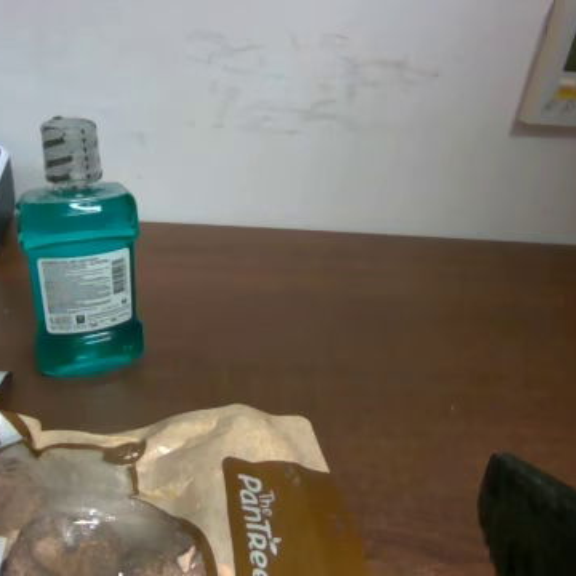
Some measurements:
Prompt: Does a leftward nudge carry the blue bottle seen at (79, 213) away from the centre or toward the centre of the image?
A: away from the centre B: toward the centre
Response: A

Prompt: The blue bottle seen at (79, 213) lands on which side, right or left, if the image is flipped top-to-bottom?
A: left B: right
Response: A

